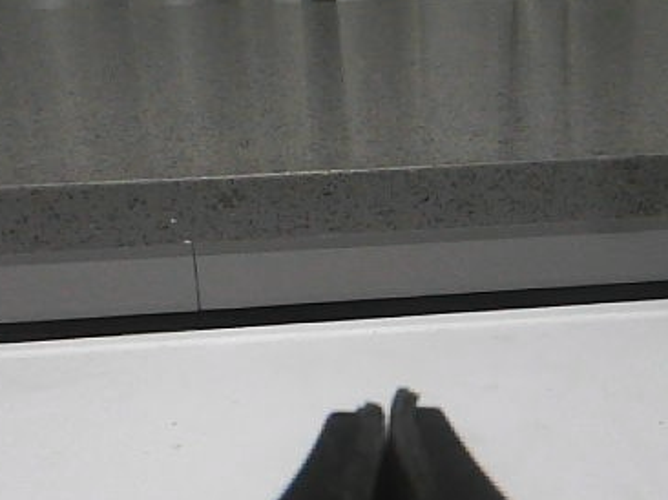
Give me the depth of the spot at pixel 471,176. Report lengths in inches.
Around 19.7 in.
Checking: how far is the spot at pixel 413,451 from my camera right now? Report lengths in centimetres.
About 10.5 cm from the camera.
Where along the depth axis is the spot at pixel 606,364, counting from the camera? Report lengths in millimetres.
479 mm.
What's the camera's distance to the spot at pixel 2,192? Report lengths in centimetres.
Looks like 49.4 cm.
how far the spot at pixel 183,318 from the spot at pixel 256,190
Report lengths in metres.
Roughly 0.117 m in a straight line.
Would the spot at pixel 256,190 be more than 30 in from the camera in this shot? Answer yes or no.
no
